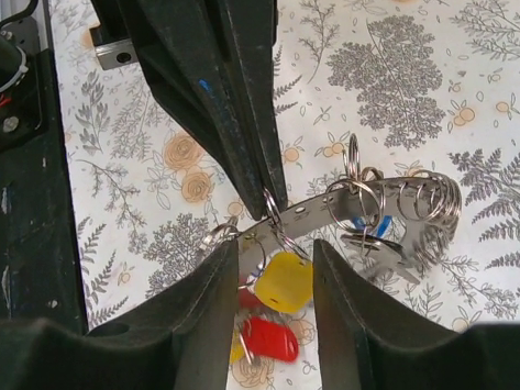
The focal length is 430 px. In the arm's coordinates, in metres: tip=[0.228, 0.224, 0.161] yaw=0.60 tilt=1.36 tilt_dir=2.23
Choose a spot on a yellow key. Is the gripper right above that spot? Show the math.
Yellow key: pixel (284, 285)
Spot straight below the gripper: (295, 273)
Gap right in the image ≈ -0.007 m
Gap up in the image ≈ -0.003 m
Image right, in the arm's axes = (cos(yaw), sin(yaw)) = (cos(0.60), sin(0.60)) = (0.825, 0.565)
Image up, in the arm's axes = (-sin(yaw), cos(yaw)) = (-0.565, 0.825)
Move = gap right × image right + gap up × image up = -0.007 × (0.825, 0.565) + (-0.003) × (-0.565, 0.825) = (-0.004, -0.006) m
New position = tip + move = (0.228, 0.224) + (-0.004, -0.006) = (0.224, 0.218) m
Distance to move = √((-0.004)² + (-0.006)²) = 0.007 m
Lined up (within 0.02 m)? 0.007 < 0.02, so yes
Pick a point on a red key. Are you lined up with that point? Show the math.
Red key: pixel (269, 340)
Spot straight below the gripper: (295, 273)
Gap right in the image ≈ -0.045 m
Gap up in the image ≈ -0.008 m
Image right, in the arm's axes = (cos(yaw), sin(yaw)) = (cos(0.60), sin(0.60)) = (0.825, 0.565)
Image up, in the arm's axes = (-sin(yaw), cos(yaw)) = (-0.565, 0.825)
Move = gap right × image right + gap up × image up = -0.045 × (0.825, 0.565) + (-0.008) × (-0.565, 0.825) = (-0.033, -0.032) m
New position = tip + move = (0.228, 0.224) + (-0.033, -0.032) = (0.195, 0.192) m
Distance to move = √((-0.033)² + (-0.032)²) = 0.046 m
Lined up (within 0.02 m)? 0.046 ≥ 0.02, so no
